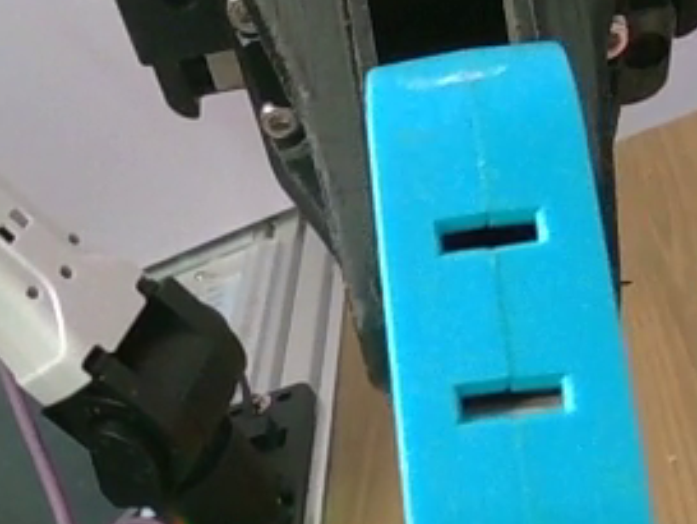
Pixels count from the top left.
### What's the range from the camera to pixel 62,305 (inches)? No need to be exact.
around 17 inches

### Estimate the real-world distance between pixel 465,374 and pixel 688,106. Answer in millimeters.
around 680 millimeters

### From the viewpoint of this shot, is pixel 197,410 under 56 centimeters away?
yes

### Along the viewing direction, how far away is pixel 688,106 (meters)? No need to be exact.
around 0.70 meters

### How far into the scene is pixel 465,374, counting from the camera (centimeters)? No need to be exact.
around 7 centimeters

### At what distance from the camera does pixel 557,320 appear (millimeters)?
around 71 millimeters

